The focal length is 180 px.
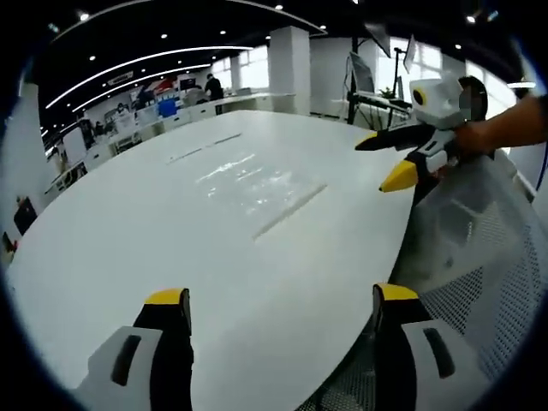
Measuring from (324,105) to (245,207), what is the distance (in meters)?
4.989

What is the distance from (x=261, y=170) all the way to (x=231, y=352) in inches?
13.21

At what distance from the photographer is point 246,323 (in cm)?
14.5

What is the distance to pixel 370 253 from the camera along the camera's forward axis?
20.3 cm

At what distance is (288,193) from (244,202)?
0.078 meters

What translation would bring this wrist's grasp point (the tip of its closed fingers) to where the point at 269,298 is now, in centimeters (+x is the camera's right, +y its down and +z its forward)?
(-0.8, 4.2, 4.2)

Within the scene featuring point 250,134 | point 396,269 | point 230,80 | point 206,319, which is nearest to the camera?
point 206,319

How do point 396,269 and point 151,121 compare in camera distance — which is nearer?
point 396,269

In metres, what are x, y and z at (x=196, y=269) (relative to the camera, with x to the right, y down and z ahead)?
(-0.100, 0.075, 0.193)

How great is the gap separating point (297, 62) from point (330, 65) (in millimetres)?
903

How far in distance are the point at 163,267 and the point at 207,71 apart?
311.35 inches

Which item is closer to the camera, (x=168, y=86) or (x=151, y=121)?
(x=151, y=121)

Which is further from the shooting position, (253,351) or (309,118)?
(309,118)

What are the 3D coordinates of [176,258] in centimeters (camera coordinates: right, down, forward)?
(-13.5, 6.7, 20.4)

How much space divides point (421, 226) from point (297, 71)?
4699 mm

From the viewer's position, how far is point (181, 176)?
15.12 inches

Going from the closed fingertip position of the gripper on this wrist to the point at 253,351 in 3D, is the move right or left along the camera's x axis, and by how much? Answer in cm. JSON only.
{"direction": "left", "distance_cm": 2.1}

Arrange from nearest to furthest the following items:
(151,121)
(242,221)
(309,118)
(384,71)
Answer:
1. (242,221)
2. (309,118)
3. (151,121)
4. (384,71)

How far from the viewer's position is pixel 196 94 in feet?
10.996

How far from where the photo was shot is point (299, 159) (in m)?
0.423

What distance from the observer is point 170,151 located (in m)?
0.553

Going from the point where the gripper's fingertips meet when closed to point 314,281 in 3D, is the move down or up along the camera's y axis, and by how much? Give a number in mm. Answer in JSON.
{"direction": "down", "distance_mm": 29}

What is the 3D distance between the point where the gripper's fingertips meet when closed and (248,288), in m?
0.069

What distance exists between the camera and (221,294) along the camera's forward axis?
169mm

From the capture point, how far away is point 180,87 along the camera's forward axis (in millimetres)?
3829

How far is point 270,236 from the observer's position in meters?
0.234

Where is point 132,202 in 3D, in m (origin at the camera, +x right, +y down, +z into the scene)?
(-0.333, -0.010, 0.311)
